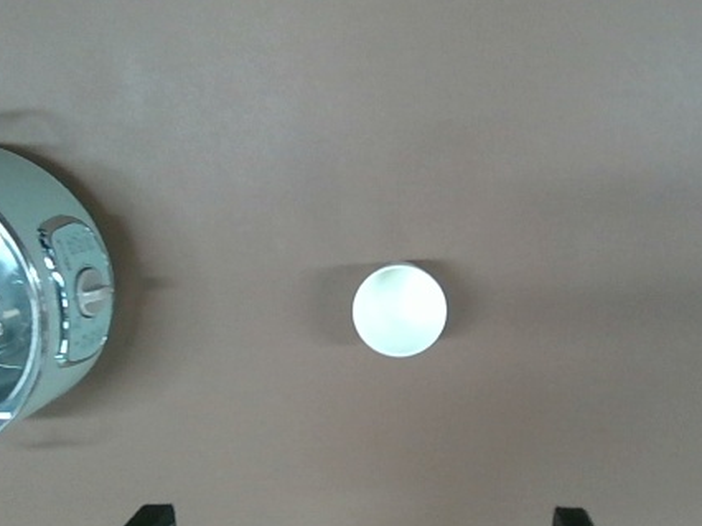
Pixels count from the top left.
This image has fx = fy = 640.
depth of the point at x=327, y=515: 26 inches
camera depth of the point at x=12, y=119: 24 inches
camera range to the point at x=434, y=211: 23 inches
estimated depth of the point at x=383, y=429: 25 inches
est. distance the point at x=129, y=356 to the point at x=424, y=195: 13 inches
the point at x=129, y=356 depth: 25 inches
